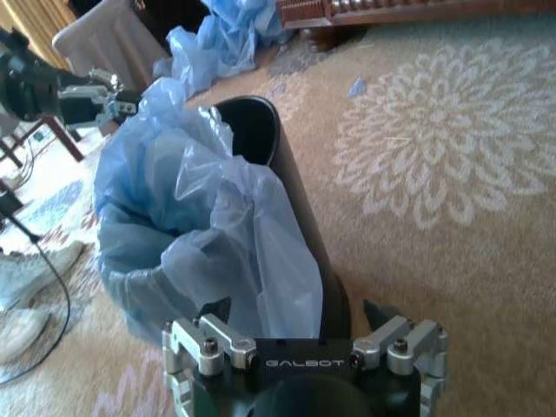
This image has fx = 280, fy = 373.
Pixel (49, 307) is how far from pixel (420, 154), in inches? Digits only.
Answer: 39.8
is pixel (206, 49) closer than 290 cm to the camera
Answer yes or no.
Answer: yes
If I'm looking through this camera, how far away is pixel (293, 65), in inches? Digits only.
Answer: 41.5
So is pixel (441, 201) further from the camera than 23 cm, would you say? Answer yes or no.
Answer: yes
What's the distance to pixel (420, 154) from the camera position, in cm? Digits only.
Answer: 54.6
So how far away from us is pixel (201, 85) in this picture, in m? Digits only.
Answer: 1.296
